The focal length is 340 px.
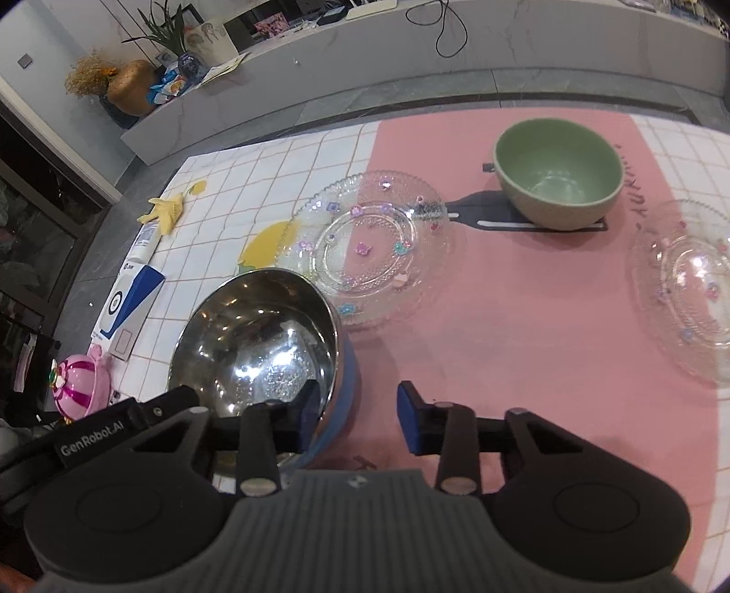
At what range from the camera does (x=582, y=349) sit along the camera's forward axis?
18.3cm

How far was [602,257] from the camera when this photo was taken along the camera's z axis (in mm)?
199

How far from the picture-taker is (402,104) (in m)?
1.047

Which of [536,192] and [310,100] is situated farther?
[310,100]

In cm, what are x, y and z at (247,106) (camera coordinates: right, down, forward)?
(-52.6, -95.0, 135.5)

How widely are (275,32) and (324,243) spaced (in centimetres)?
155.0

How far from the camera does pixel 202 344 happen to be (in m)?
0.200

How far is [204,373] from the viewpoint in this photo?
0.196m

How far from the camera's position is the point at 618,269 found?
19.1 cm

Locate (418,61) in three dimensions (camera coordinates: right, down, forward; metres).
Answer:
(0.225, -0.927, 1.033)

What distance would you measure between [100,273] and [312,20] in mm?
1617

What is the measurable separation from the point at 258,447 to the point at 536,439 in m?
0.069

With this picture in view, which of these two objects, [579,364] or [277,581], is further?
[579,364]

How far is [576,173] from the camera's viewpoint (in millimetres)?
214

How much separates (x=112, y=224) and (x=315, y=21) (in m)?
1.630

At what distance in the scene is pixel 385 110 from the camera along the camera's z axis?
106.3 centimetres

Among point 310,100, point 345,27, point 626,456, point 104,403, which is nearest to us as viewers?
point 626,456
